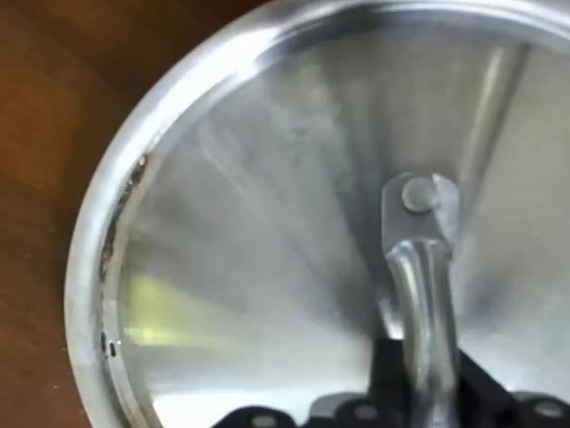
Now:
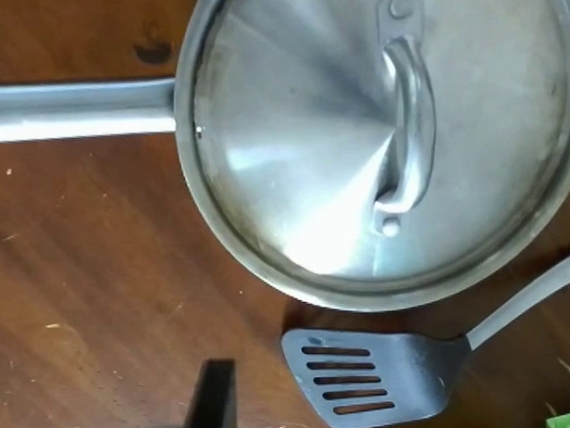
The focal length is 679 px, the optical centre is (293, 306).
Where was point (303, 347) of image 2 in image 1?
out of view
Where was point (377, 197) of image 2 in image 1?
out of view
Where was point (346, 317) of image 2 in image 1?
out of view
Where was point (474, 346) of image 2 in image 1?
out of view
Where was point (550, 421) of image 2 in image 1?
out of view
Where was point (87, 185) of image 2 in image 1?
out of view
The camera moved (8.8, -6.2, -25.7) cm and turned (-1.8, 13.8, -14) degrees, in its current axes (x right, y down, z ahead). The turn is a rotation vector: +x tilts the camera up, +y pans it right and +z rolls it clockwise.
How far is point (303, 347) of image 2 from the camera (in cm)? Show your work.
Match in image 1: out of view, so can't triangulate
Depth by eye ≈ 43.8 cm
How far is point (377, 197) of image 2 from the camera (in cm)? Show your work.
Match in image 1: out of view, so can't triangulate
Depth by eye ≈ 31.6 cm
